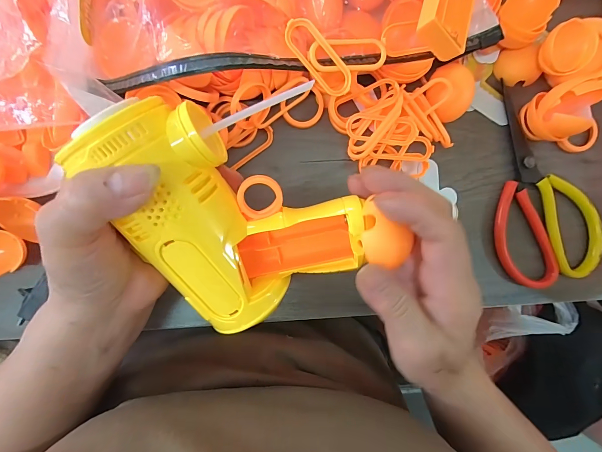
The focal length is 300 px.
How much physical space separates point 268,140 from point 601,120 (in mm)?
287

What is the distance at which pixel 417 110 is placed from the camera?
0.236 metres

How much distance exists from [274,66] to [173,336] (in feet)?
0.768

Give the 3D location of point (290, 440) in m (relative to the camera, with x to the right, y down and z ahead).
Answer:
(-0.005, 0.110, 0.155)

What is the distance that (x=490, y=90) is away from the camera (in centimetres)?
26.0

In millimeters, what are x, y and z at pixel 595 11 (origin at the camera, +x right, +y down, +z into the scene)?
(265, -193, 271)

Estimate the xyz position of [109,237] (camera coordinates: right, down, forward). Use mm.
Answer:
(-93, 6, 146)

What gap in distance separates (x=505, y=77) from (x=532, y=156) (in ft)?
0.235

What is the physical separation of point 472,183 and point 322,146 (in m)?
0.135

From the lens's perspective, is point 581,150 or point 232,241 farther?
point 581,150

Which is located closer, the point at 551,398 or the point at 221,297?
the point at 221,297

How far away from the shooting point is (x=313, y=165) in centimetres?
25.4

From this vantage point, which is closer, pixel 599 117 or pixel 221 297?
pixel 221 297

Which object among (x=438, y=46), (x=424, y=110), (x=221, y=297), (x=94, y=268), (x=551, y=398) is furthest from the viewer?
(x=551, y=398)

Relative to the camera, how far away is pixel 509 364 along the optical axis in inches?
19.02

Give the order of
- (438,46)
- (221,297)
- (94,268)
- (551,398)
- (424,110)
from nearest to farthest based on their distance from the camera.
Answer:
(94,268)
(221,297)
(438,46)
(424,110)
(551,398)

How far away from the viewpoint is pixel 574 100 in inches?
8.85

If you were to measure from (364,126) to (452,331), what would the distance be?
0.163 meters

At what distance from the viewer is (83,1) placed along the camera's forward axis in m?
0.193

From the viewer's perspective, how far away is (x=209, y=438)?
14.9 cm

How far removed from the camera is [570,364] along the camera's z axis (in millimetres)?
443

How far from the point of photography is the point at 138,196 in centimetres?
12.0

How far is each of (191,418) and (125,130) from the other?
0.146 meters
